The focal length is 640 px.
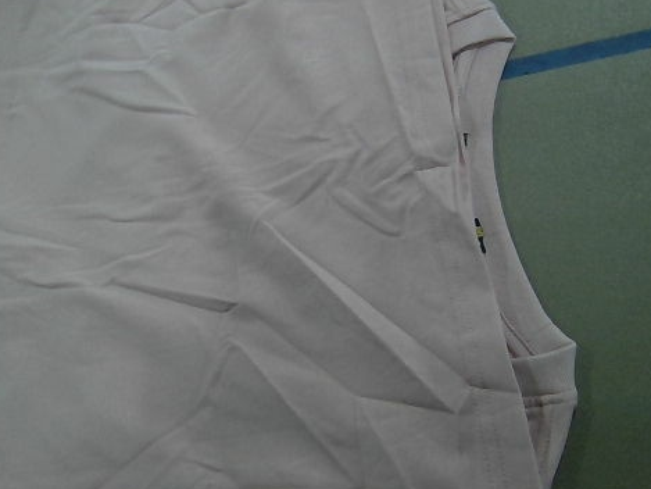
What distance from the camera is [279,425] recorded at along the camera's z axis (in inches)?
11.68

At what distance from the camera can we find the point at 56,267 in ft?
1.185

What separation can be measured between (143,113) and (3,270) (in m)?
0.125

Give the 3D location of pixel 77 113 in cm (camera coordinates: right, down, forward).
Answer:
(-15.5, -8.2, 39.6)

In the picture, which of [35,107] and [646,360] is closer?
[646,360]

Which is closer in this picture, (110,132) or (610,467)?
(610,467)

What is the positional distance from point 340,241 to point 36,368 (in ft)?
0.597

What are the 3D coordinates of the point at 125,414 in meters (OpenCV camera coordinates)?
(-0.102, 0.086, 0.320)

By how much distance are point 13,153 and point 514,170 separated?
0.995 feet

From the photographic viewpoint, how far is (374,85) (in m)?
0.339

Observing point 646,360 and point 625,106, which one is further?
point 625,106

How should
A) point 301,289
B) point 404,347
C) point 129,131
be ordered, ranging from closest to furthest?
point 404,347 < point 301,289 < point 129,131

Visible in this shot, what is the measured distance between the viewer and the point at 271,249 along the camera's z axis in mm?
326

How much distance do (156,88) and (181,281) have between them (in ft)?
0.411

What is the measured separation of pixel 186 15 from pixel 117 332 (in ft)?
0.651

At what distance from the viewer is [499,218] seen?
0.300 m

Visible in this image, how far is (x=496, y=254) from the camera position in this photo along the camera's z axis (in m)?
0.295

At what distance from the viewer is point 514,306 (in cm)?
28.5

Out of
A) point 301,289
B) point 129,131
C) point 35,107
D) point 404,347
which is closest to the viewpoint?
point 404,347

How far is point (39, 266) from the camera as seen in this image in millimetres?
365

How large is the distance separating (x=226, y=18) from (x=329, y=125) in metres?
0.105

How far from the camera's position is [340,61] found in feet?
1.151

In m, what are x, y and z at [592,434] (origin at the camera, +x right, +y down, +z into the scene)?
(0.107, 0.076, 0.260)
